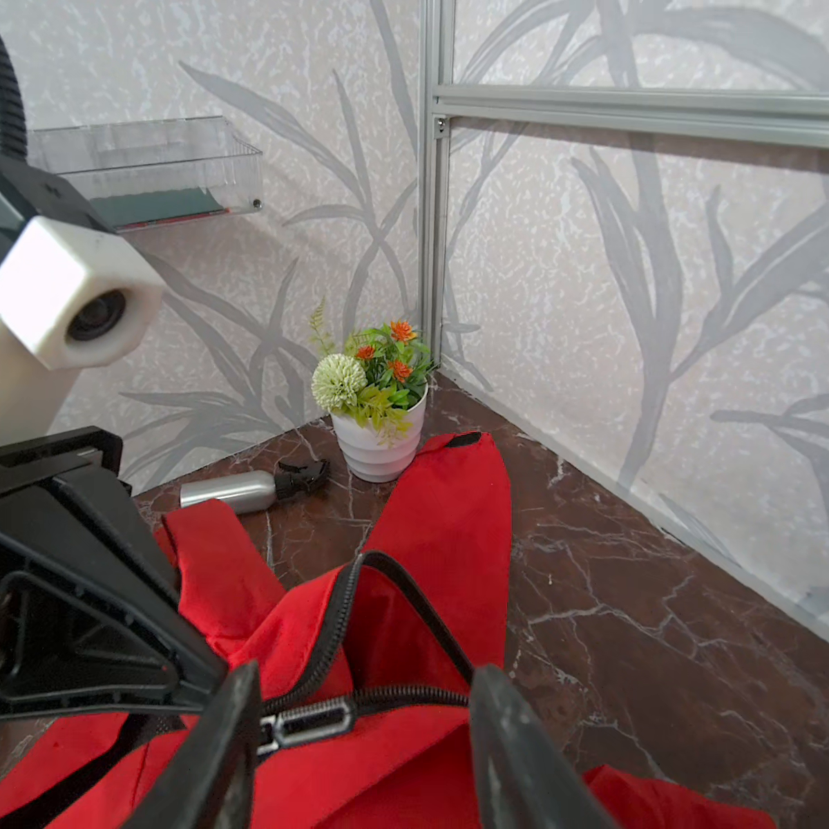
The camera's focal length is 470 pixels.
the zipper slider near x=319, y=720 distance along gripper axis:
0.021 m
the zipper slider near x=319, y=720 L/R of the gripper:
Left
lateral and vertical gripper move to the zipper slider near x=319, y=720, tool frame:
Left: 0.010 m, then down: 0.044 m
